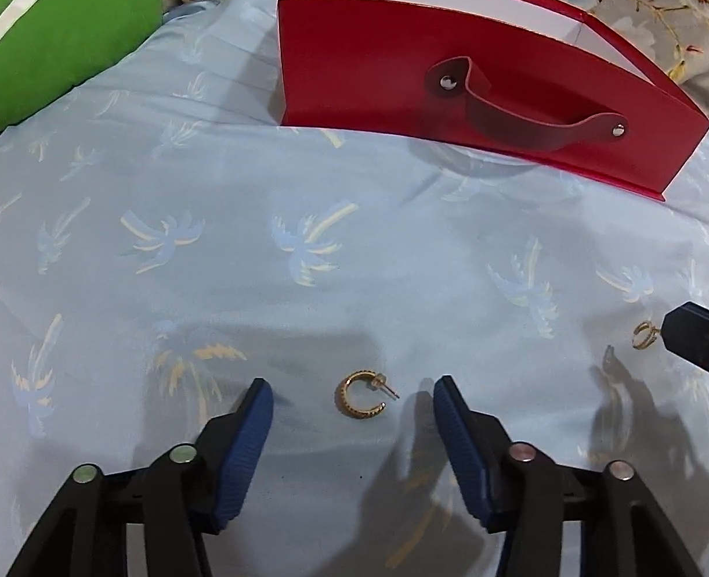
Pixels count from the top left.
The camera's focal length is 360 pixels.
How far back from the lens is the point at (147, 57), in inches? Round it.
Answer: 11 inches
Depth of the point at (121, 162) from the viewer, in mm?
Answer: 193 millimeters
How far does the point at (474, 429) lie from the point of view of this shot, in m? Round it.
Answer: 0.09 meters
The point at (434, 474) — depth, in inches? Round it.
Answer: 4 inches
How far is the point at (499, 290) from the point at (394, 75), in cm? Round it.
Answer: 13 centimeters
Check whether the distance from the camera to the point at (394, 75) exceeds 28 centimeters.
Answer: No
